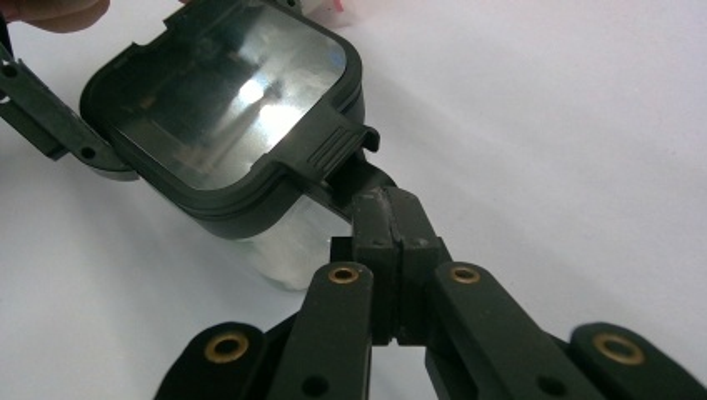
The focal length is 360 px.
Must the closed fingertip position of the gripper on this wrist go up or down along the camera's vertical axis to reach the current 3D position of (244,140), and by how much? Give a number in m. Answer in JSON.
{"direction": "up", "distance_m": 0.025}

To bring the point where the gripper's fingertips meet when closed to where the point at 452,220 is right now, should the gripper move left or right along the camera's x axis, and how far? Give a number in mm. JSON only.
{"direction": "right", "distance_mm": 40}

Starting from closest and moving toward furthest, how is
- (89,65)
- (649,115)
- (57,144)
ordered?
(57,144) < (649,115) < (89,65)

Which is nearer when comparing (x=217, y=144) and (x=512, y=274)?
(x=217, y=144)

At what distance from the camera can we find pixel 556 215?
167 mm

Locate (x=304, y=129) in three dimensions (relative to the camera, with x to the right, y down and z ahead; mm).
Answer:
(-15, -21, 110)

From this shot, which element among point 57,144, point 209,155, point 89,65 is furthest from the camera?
point 89,65

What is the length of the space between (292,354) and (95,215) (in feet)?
0.764

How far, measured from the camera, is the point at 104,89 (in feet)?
0.431

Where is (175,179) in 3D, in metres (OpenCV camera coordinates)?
(-0.056, -0.006, 0.114)

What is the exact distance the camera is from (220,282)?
0.186 metres

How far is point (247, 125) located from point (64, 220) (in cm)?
19.1

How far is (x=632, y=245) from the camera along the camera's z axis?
0.154 metres

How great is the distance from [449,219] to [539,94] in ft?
0.306

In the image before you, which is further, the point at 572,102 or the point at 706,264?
the point at 572,102

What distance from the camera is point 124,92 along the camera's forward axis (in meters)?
0.131

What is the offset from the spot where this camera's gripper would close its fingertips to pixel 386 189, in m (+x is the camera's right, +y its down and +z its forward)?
(0.001, -0.010, -0.002)

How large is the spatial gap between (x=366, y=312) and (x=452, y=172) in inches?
5.59

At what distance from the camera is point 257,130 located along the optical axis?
0.117 m

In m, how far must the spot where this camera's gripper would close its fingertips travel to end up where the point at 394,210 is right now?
0.019

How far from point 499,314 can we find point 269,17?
5.01 inches

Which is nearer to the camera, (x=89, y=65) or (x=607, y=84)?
(x=607, y=84)

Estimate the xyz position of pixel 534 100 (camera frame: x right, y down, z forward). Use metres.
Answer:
(0.101, -0.055, 0.201)

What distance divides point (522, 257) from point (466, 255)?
0.024 m

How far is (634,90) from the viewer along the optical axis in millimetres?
191

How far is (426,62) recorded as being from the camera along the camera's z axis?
233 mm

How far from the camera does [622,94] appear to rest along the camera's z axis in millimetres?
191
